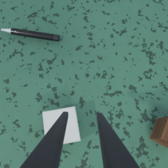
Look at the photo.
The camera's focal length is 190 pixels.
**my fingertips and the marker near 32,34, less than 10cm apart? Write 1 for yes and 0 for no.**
0

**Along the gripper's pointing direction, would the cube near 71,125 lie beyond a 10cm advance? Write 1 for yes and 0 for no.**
0

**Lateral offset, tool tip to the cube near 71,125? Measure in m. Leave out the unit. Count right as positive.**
-0.014

